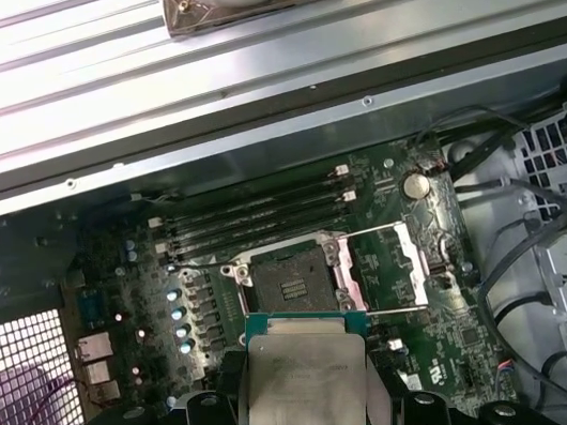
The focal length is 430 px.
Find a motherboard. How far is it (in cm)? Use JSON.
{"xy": [359, 230], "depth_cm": 33.3}
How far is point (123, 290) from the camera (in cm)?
33.3
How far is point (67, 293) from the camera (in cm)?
31.0
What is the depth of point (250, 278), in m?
0.33
